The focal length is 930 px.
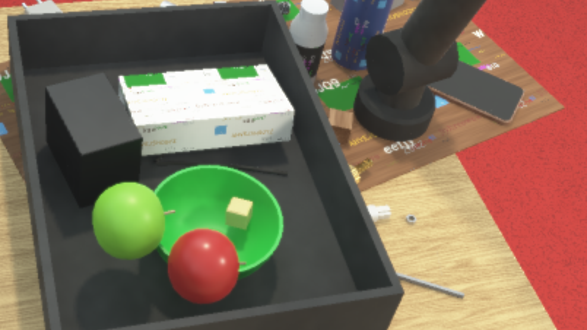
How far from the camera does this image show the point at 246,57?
3.573 feet

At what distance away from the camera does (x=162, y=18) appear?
101.5 centimetres

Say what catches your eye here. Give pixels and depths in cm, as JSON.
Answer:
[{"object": "box", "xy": [206, 108], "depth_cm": 94.0}, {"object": "bottle", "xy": [310, 32], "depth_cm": 101.6}, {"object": "can", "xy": [364, 10], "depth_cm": 104.0}]

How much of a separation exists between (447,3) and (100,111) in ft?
1.141

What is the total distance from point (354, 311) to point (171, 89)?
30.9 centimetres

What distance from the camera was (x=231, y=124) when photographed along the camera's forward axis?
3.083ft

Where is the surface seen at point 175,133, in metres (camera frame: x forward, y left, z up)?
(0.924, 0.118, 0.031)

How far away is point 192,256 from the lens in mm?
757

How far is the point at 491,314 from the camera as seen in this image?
0.915 metres

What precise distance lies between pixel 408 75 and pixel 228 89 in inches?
7.37

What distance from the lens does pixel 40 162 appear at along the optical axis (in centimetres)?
92.9

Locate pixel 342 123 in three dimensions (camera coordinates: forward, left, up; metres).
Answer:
(1.012, -0.052, 0.045)

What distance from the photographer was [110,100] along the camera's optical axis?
0.888 metres

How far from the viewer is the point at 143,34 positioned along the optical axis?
102.5 centimetres
